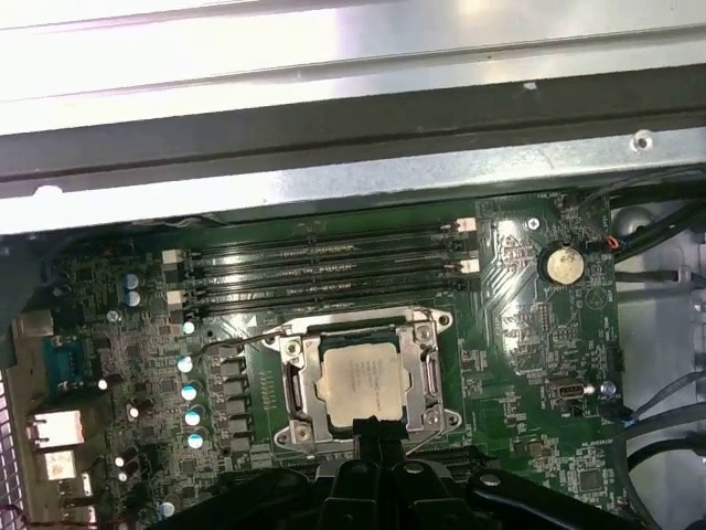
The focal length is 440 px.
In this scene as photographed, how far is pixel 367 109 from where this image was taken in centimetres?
8.4

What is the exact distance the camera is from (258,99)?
25.6cm

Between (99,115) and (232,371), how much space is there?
16.9 cm

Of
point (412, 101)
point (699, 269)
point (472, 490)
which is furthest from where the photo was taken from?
point (699, 269)

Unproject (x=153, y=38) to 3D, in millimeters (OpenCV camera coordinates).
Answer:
(-116, -135, 251)

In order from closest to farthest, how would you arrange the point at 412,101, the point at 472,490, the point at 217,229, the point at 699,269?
the point at 412,101 → the point at 472,490 → the point at 217,229 → the point at 699,269

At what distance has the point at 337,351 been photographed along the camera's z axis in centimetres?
23.2

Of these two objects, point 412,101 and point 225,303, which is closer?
point 412,101

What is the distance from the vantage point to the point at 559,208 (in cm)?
23.7

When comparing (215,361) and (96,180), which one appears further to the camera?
(215,361)

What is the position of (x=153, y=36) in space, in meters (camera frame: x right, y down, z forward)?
(-0.116, -0.136, 0.251)

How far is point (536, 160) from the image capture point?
0.283ft

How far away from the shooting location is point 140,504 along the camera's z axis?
237mm

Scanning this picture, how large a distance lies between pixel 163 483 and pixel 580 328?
9.80 inches

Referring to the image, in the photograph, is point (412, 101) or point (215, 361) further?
point (215, 361)

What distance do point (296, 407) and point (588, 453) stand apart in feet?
0.551

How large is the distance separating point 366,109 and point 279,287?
0.163 meters

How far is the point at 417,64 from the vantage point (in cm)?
25.7

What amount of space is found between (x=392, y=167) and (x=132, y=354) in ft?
0.690

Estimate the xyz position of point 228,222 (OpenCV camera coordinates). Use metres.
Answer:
(-0.067, -0.026, 0.235)

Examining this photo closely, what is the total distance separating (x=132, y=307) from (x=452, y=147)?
21.1 cm

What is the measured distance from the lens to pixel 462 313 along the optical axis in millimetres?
240

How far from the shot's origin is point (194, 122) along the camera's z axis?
8.3 cm
